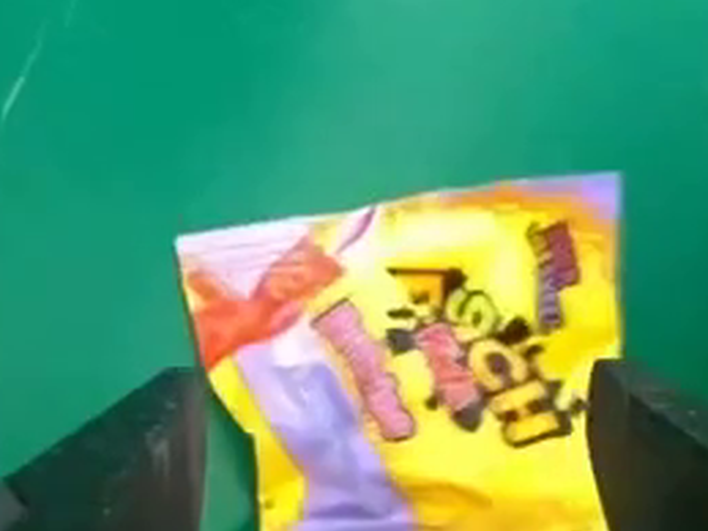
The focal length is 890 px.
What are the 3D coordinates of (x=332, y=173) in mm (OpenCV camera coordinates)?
(-4, -17, 166)

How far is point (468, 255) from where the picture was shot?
0.498 feet

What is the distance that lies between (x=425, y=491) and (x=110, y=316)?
58 millimetres

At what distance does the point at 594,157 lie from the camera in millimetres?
185

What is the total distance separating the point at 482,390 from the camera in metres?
0.139

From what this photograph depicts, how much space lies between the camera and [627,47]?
19.7 centimetres

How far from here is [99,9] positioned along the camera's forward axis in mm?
162

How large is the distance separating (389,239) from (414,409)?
1.26 inches

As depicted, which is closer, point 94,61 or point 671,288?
point 94,61

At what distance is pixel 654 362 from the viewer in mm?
174

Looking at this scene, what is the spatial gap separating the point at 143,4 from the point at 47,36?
0.019 m

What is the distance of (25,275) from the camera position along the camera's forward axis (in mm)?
143

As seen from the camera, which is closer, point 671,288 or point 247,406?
point 247,406

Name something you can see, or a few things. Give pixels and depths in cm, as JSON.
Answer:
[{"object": "yellow candy packet", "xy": [422, 392], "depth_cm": 13.7}]

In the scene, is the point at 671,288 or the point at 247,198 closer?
the point at 247,198

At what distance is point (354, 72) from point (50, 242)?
0.067 meters

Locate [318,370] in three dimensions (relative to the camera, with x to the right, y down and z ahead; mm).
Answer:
(-6, 16, 139)

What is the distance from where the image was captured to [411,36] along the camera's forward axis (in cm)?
18.1
